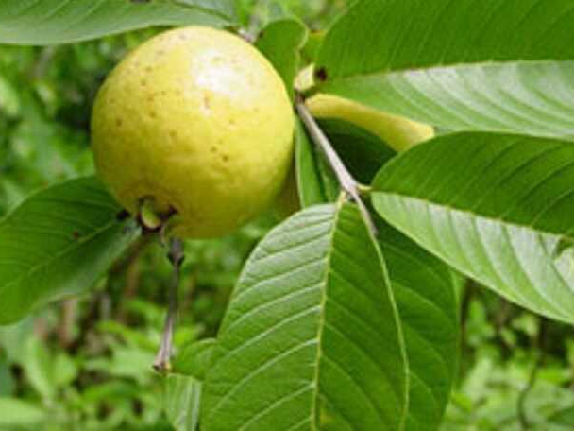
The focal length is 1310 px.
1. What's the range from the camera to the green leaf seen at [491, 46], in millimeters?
391 millimeters
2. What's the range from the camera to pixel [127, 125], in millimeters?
377 millimeters
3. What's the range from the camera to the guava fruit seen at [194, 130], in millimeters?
373 millimeters
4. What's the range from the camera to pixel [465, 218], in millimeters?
366 millimeters
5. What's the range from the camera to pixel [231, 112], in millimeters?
378 millimeters
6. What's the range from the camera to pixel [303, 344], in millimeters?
346 millimeters
